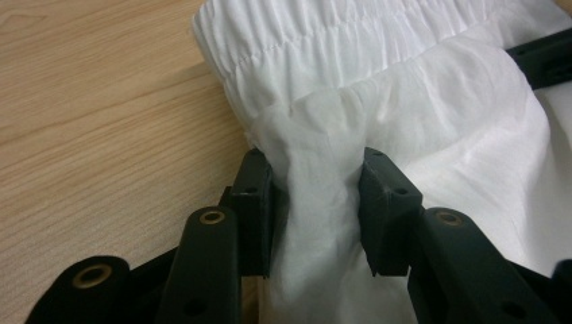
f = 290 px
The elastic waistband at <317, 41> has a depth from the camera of 10.9 centimeters.
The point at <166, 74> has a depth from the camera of 13.2 centimeters.
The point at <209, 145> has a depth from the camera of 11.8 centimeters.
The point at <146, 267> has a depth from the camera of 6.3 centimeters.
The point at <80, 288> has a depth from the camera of 5.3 centimeters.
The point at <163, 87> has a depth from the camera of 12.9 centimeters.
